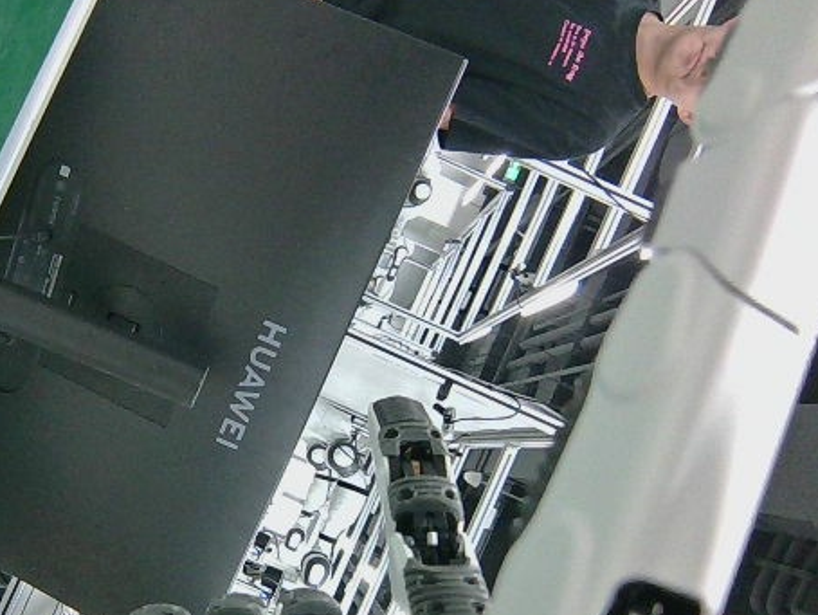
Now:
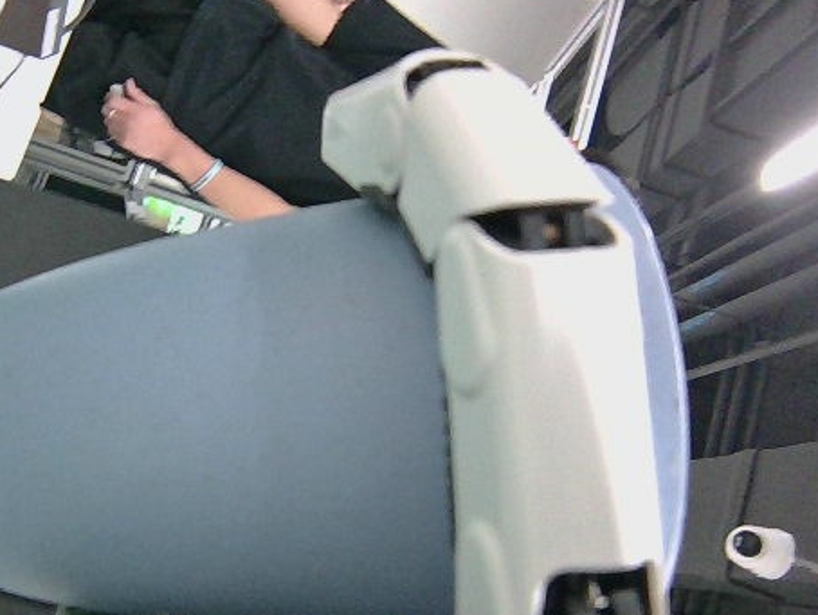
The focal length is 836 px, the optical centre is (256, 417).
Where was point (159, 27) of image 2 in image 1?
out of view
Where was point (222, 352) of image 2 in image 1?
out of view
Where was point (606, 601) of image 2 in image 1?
on the gripper
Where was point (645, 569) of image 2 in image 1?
on the gripper
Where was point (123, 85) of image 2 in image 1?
out of view
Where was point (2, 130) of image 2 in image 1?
out of view
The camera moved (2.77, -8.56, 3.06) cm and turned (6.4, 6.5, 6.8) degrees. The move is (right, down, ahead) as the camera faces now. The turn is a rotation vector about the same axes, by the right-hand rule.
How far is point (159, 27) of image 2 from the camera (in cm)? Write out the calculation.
Match in image 1: out of view, so can't triangulate
Estimated depth ~ 154.9 cm
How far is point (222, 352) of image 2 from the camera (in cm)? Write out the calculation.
Match in image 1: out of view, so can't triangulate
Estimated depth ~ 11.3 cm
